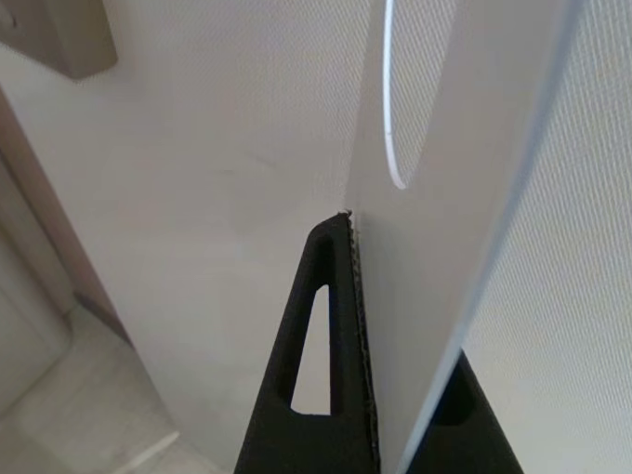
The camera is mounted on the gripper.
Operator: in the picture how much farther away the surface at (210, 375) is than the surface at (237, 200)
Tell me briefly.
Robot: The surface at (210, 375) is 275mm farther back.
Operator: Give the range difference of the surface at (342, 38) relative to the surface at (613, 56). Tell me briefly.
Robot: About 45mm further away.
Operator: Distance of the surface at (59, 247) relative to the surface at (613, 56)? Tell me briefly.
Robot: ~934mm
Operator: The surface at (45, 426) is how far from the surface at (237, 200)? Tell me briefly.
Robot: Around 903mm, point to point.
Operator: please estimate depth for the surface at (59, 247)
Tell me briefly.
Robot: About 943mm.
